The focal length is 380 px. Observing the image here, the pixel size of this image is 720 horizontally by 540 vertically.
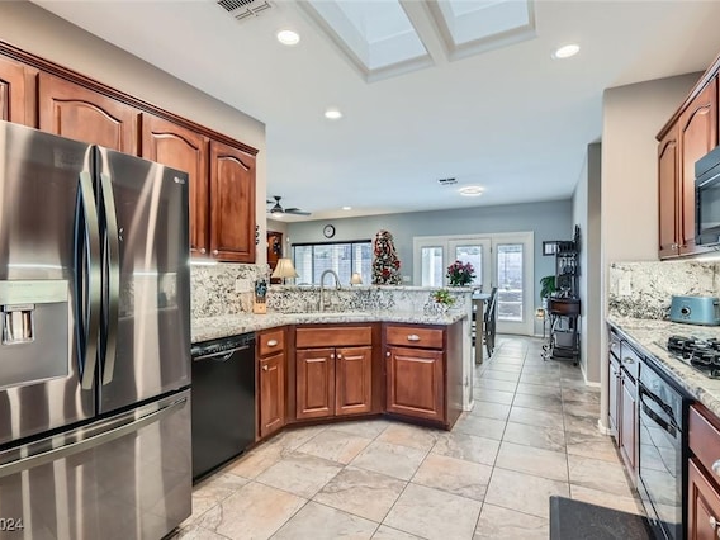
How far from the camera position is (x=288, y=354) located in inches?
118

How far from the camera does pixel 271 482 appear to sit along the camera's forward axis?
231cm

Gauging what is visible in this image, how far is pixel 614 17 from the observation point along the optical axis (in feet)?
6.80

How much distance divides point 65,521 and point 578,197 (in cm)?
613

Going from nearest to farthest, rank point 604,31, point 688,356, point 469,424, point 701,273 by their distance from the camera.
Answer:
point 688,356 < point 604,31 < point 701,273 < point 469,424

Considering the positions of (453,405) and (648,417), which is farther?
(453,405)

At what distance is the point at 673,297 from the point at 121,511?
340cm

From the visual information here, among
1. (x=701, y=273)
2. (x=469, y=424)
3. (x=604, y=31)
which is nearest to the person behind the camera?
(x=604, y=31)

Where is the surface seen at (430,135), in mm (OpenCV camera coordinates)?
(713, -1372, 3878)

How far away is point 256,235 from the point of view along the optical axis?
3.36m

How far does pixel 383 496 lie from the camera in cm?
217

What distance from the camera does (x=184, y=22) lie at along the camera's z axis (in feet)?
6.96

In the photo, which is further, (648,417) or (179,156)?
(179,156)

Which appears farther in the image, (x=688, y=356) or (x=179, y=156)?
(x=179, y=156)

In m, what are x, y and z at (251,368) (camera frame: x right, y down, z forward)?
(-0.74, 0.67, 2.60)

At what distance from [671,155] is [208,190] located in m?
3.17

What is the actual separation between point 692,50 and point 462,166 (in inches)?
107

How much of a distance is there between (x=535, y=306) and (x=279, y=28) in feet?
22.3

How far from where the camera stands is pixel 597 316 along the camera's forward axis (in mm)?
4116

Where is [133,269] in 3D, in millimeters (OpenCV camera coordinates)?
(-967, -3, 1621)

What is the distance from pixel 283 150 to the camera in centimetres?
435

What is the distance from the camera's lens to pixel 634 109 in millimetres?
2868

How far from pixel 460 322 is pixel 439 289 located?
353mm
